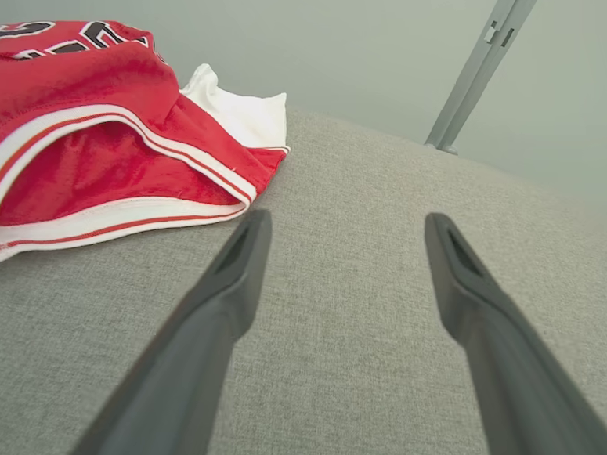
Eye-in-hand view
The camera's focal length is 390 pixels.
Depth-wise, of the point at [19, 386] and the point at [504, 70], the nearer is the point at [19, 386].
The camera sees the point at [366, 131] at a depth of 0.454 metres.
The point at [157, 268] lies at roughly 0.226 metres from the camera.
Measured point to point, the point at [19, 386] and the point at [323, 34] are 0.659 metres apart.
Of the point at [137, 390] and the point at [323, 34], the camera is farther from the point at [323, 34].
